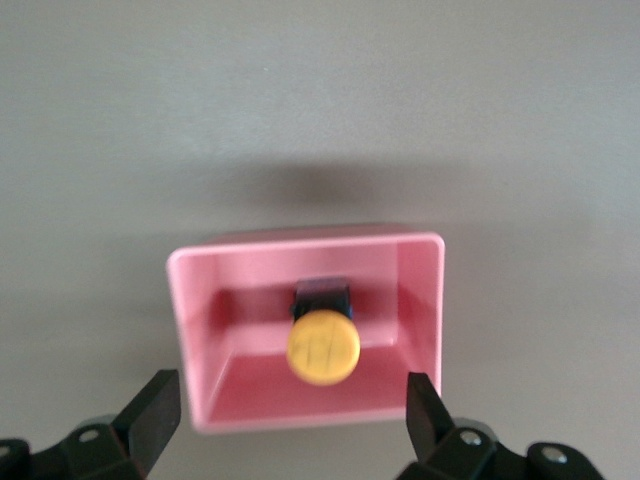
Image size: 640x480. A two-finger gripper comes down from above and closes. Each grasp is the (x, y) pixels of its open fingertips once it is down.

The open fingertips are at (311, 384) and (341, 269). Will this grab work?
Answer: Yes

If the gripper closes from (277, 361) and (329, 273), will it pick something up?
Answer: Yes

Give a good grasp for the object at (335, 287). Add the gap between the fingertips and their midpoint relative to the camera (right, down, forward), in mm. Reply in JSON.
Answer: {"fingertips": [[269, 333], [371, 320]], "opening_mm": 61, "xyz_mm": [-1, 51, 230]}

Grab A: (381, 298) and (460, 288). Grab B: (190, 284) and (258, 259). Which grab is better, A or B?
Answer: A

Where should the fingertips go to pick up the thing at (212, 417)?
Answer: [[169, 336], [235, 317]]

